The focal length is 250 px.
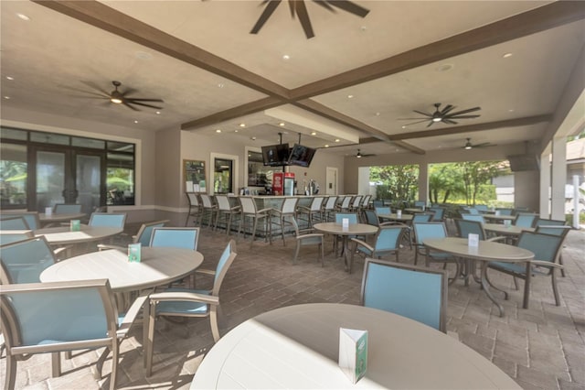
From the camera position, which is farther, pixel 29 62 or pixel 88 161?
pixel 88 161

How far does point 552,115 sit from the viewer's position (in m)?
5.96

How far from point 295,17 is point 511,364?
3869 mm

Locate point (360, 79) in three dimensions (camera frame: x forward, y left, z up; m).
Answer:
(4.05, -1.11, 1.89)

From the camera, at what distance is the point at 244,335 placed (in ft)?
3.41

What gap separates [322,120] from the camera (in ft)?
23.1

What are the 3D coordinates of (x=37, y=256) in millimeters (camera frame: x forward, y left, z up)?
(2031, 2085, -505)

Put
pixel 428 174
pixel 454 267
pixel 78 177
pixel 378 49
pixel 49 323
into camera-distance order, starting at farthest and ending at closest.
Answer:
1. pixel 428 174
2. pixel 78 177
3. pixel 454 267
4. pixel 378 49
5. pixel 49 323

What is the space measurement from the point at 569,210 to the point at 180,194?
1388 cm

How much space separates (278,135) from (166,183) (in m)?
4.09

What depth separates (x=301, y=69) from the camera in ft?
13.5

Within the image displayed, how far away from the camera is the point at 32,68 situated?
4.12 meters

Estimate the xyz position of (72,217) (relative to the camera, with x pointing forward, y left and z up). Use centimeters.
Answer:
(439, 390, -40)

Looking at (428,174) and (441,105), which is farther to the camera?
(428,174)

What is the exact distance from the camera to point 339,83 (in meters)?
4.27

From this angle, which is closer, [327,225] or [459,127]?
[327,225]

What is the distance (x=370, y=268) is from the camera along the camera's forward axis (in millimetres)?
1552

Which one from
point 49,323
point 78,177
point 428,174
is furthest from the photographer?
point 428,174

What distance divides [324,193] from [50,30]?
10.5 metres

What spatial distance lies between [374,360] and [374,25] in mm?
3438

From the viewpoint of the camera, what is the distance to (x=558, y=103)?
209 inches

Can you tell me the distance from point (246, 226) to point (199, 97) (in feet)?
10.8

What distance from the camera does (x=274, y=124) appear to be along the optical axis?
679cm
